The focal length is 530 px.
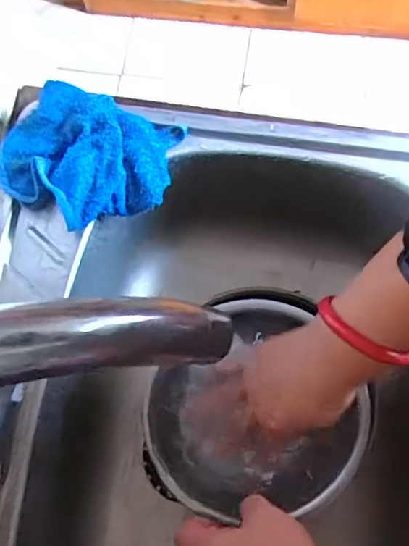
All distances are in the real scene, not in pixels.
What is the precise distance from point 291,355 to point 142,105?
0.251 m

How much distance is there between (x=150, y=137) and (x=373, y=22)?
1042 millimetres

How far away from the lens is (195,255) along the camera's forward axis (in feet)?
1.807

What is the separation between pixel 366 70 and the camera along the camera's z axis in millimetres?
1345

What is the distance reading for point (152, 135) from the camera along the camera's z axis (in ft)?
1.445

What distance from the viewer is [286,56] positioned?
136.5 centimetres

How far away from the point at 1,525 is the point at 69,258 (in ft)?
0.678

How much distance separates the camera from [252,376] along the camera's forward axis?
0.415m

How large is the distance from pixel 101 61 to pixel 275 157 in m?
0.943

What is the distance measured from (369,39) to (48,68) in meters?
0.752

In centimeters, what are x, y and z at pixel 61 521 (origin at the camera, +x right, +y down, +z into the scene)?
(-13.6, 23.5, 48.7)

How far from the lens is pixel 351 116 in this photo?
4.574 ft

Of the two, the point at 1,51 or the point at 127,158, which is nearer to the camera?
the point at 127,158

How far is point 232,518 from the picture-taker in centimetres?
40.6

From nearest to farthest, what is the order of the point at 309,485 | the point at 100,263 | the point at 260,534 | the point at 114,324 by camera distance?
the point at 114,324, the point at 260,534, the point at 309,485, the point at 100,263

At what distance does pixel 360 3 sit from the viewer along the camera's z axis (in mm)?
1225

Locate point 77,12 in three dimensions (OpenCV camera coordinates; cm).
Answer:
(-29.8, -60.8, 130.4)

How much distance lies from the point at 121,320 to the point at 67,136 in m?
0.310

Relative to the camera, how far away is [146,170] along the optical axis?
43.3 cm

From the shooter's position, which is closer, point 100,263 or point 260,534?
point 260,534

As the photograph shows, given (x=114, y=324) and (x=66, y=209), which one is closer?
(x=114, y=324)

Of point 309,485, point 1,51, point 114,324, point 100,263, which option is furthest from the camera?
point 1,51

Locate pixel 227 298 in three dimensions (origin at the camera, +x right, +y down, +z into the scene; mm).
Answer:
(19, 22, 443)
